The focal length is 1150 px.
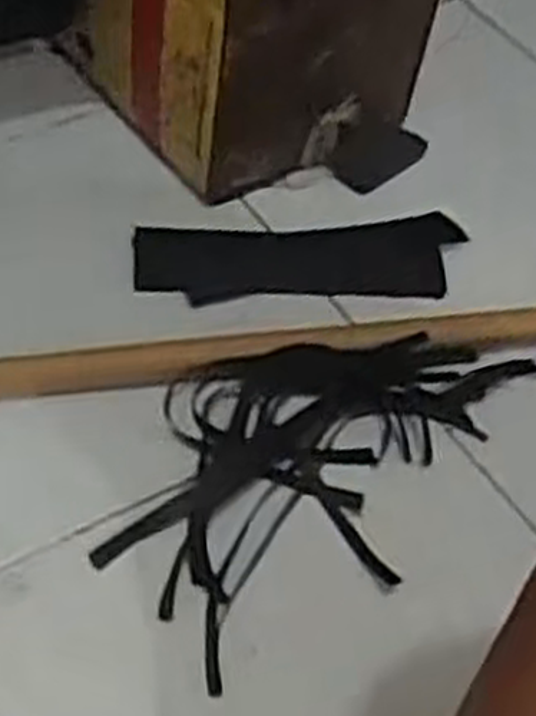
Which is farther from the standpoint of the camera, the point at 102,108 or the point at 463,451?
the point at 102,108

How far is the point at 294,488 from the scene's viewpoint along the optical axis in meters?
0.83

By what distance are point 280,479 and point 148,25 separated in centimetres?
40.2

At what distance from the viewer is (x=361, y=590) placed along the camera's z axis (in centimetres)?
78.5

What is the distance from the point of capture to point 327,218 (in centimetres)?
101.2

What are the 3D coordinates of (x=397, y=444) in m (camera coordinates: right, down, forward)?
(0.097, 0.064, 0.870)

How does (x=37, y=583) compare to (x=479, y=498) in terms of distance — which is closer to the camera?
(x=37, y=583)

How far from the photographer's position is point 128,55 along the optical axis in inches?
39.47

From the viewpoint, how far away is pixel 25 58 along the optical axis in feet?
3.54

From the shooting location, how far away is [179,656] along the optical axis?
0.74m

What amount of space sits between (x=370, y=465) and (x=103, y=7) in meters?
0.43

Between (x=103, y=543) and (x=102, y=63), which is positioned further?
(x=102, y=63)

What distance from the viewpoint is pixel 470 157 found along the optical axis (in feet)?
3.46

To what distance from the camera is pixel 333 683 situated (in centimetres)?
73.6

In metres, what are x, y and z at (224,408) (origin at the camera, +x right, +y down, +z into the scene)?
(-0.033, 0.038, 0.871)

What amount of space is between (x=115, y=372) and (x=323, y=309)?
18.0 cm

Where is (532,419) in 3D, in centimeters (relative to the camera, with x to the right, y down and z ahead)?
(20.1, 4.7, 89.6)

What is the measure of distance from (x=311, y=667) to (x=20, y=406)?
30.6 centimetres

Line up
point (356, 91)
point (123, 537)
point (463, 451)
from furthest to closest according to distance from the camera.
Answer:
1. point (356, 91)
2. point (463, 451)
3. point (123, 537)

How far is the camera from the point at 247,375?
34.00 inches

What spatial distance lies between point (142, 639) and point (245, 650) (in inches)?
2.67

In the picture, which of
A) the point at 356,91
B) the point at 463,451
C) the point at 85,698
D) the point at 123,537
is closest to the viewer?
the point at 85,698

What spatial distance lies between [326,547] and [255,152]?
0.37 metres
